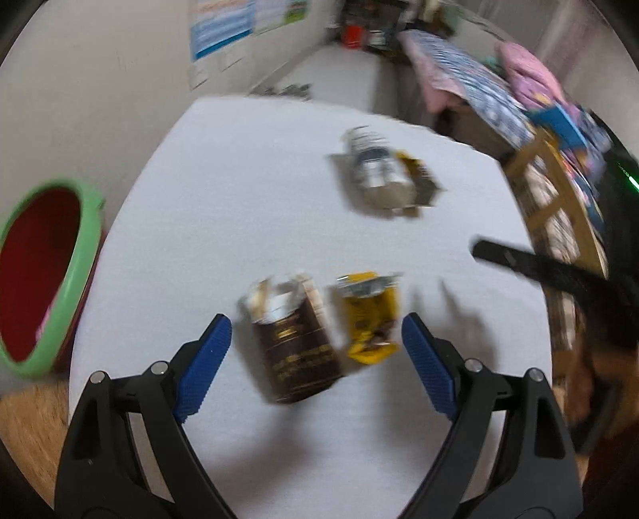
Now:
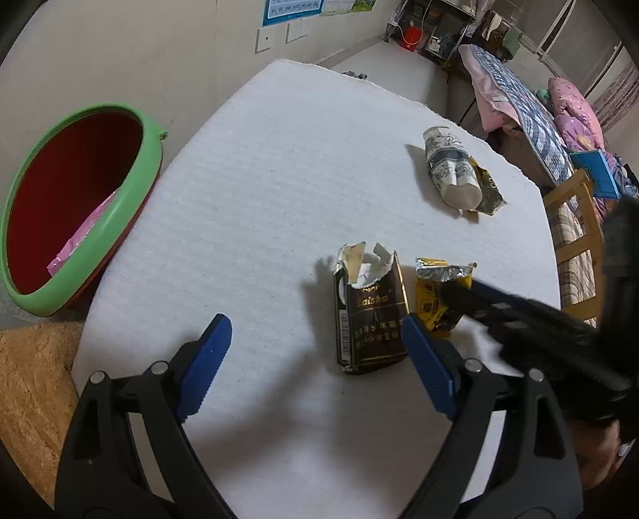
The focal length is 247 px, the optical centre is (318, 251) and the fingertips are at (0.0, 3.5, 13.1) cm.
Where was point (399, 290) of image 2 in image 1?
[316, 316]
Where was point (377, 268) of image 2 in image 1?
[294, 297]
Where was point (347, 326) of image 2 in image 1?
[269, 360]
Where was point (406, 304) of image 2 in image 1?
[328, 328]
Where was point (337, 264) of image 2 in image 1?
[252, 302]
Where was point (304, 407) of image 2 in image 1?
[252, 436]
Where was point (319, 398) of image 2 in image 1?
[264, 427]
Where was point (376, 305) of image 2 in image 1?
[294, 335]
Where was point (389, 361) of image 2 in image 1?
[322, 386]
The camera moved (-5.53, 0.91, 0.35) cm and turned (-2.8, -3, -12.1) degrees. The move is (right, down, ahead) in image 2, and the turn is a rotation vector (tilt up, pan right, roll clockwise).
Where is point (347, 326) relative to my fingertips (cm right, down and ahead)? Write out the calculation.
Same point in image 1: (269, 360)
Lens distortion: too large to triangulate
Depth by eye ≈ 14.8 cm
Right of the camera ≈ 1.8 cm
Down from the camera ≈ 4.7 cm
Offset = (right, down, depth) − fingertips = (1.8, 4.7, 14.8) − (0.0, 3.5, 13.1) = (1.8, 1.2, 1.7) cm
If I closed now, would that point be between the fingertips? maybe
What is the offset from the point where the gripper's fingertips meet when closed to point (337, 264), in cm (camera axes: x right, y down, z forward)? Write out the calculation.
Same point in image 1: (252, 302)
Lens distortion: small
Corrected for the turn = (252, 302) rotated by (2.8, 3, 12.1) degrees = (258, 276)
Disparity in x = 258 − 337 = -79 px
Pixels from centre = 258 − 318 = -60 px
Depth = (focal length × move right − pixels from centre × move ahead) / disparity = (247 × (-5.53) − (-60) × 0.35) / (-79) = (-1365.91 − (-21)) / (-79) = -1344.91 / (-79) = 17.0 cm
Right of the camera = (x − centre x) × depth / focal length = (337 − 318) × 17.0 / 247 = 1.3 cm
Down from the camera = (y − centre y) × depth / focal length = (264 − 251) × 17.0 / 247 = 0.9 cm
Offset = (right, down, depth) − fingertips = (1.3, 0.9, 17.0) − (0.0, 3.5, 13.1) = (1.3, -2.6, 3.9) cm
If I closed now, would that point be between the fingertips? no
